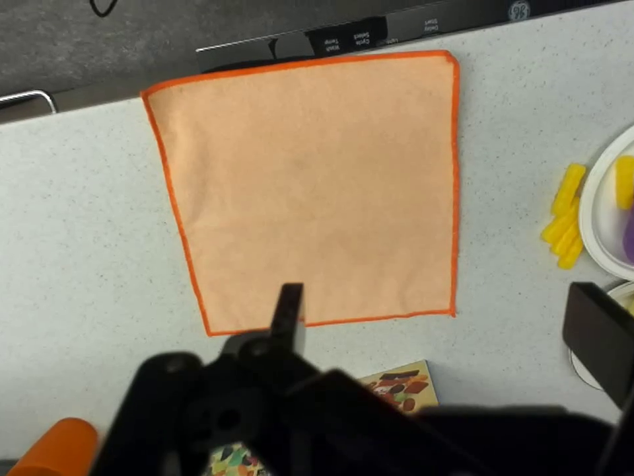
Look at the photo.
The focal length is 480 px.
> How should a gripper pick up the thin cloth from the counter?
Pinch an edge or corner and lift gently.
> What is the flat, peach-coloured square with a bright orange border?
It is a cloth towel.
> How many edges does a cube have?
12 edges
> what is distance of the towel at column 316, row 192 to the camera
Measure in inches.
18.7
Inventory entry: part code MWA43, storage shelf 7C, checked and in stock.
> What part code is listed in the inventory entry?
MWA43
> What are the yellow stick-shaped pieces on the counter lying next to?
They are lying next to a white round dish.
